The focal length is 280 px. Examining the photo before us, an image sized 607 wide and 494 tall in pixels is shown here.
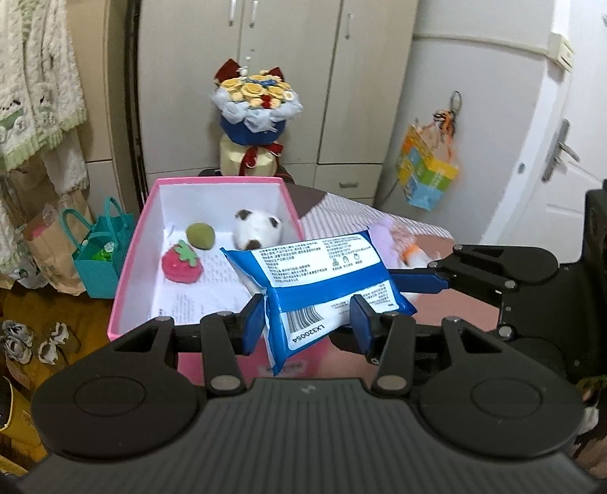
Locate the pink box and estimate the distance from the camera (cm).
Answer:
(128, 262), 25.8 cm

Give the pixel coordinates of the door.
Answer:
[565,159]

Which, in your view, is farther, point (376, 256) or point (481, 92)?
point (481, 92)

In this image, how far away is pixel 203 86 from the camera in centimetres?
83.9

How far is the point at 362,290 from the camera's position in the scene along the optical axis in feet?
0.578

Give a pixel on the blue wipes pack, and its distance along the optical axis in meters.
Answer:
[318, 274], 0.170 meters

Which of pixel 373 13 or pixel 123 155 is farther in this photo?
pixel 123 155

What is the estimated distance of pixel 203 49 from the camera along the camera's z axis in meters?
0.758

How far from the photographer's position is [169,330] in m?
0.085

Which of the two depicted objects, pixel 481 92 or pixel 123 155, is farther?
pixel 123 155

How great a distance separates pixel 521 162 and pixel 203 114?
1040mm

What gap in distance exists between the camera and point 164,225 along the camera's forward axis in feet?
1.461

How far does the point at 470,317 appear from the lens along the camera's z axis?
16.10 inches

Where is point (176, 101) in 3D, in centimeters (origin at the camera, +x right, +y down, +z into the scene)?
(-45.0, -45.9, 83.4)

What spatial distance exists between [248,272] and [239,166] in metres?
0.746

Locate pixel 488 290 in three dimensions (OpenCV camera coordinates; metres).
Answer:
(0.119, 0.036, 0.155)

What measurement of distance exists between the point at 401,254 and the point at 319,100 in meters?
0.790

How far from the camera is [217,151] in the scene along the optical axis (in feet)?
3.300

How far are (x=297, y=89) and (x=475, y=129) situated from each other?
647 millimetres

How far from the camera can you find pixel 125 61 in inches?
20.75
